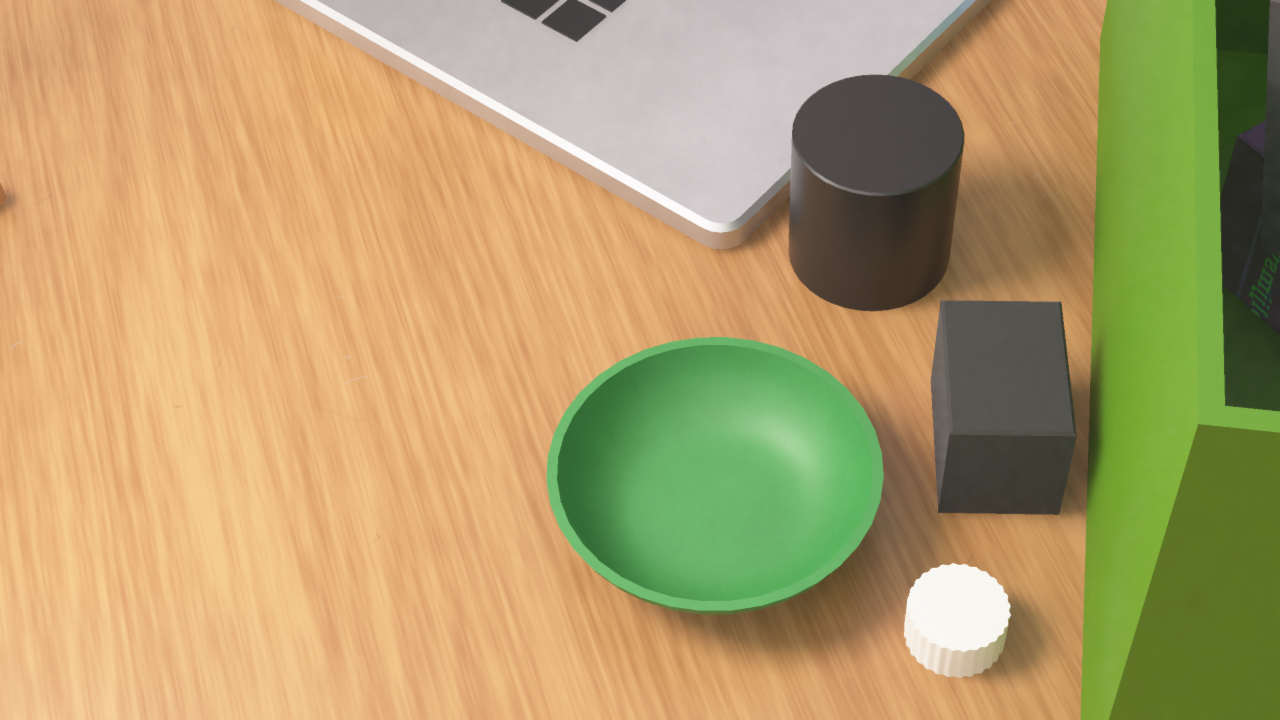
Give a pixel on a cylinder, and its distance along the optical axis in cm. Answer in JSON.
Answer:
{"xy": [873, 191], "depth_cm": 57.7}

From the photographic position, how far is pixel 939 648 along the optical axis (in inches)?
20.73

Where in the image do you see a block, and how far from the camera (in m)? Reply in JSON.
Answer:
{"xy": [1001, 407], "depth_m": 0.543}

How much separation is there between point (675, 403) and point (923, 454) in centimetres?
7.5

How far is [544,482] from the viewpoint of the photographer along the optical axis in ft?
1.908

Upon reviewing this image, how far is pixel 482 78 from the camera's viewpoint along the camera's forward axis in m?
0.674

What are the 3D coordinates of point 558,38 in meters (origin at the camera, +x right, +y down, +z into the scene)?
(-0.028, -0.111, 0.685)

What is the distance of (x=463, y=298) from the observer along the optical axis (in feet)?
2.059

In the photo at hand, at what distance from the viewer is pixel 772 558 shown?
1.828 ft

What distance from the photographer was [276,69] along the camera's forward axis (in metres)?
0.698

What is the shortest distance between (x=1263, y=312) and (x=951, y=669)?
16.0cm

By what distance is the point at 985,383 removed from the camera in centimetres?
54.9

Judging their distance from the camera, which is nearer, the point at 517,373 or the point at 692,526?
the point at 692,526

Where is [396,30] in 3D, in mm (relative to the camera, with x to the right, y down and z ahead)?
(-85, -115, 690)

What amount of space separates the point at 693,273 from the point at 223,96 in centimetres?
18.4

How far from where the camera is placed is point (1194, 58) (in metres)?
0.439

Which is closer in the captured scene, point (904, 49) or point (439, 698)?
point (439, 698)

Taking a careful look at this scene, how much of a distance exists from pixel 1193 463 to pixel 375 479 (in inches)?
10.74

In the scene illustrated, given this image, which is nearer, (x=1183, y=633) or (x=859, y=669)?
(x=1183, y=633)
